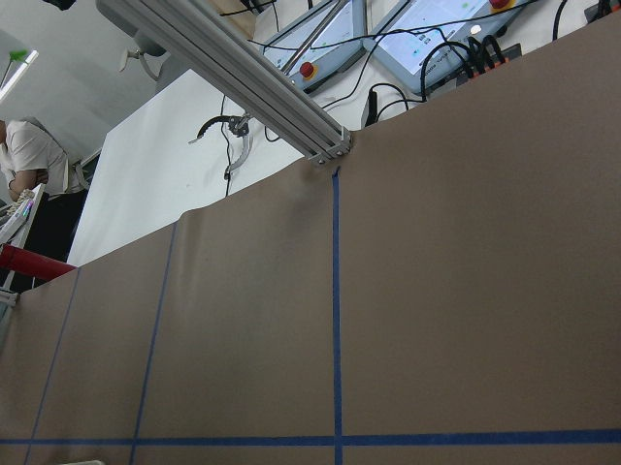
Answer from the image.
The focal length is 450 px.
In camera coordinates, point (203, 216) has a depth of 82.4 centimetres.
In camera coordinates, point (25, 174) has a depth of 230.6 centimetres.
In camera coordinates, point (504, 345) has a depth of 40.7 centimetres.
